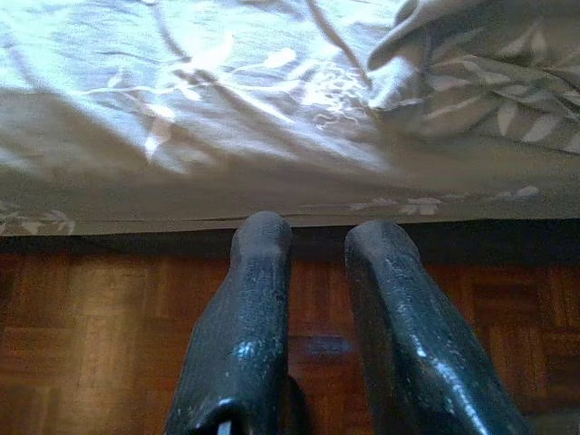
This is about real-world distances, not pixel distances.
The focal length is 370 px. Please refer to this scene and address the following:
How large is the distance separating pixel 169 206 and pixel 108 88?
12.5 cm

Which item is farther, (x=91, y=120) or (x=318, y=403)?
(x=318, y=403)

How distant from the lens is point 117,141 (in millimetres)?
318

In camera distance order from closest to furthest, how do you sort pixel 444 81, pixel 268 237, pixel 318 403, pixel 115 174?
pixel 268 237, pixel 444 81, pixel 115 174, pixel 318 403

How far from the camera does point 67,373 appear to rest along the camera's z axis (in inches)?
27.84

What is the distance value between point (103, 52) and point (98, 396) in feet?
2.152

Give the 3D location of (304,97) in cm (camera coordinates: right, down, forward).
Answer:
(1.0, -10.3, 31.2)

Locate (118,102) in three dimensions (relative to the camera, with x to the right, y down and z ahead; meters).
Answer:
(-0.150, -0.099, 0.313)

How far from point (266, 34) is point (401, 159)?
162 mm

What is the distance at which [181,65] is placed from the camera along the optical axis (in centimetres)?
31.6

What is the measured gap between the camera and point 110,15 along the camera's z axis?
325 mm

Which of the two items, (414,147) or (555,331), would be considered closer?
(414,147)

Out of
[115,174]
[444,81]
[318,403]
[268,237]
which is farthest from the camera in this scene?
[318,403]

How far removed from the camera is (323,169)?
32.1 centimetres

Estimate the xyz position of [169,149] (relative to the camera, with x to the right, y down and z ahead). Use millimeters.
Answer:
(-107, -59, 319)

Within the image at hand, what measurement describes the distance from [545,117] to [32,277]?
876mm

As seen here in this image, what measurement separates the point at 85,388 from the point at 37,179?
54.2cm

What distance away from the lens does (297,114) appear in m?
0.310

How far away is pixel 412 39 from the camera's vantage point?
0.260m

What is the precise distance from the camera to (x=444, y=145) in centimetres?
30.9

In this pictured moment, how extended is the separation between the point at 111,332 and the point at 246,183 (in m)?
0.558

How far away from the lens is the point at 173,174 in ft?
1.079

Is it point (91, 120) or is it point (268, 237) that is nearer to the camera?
point (268, 237)
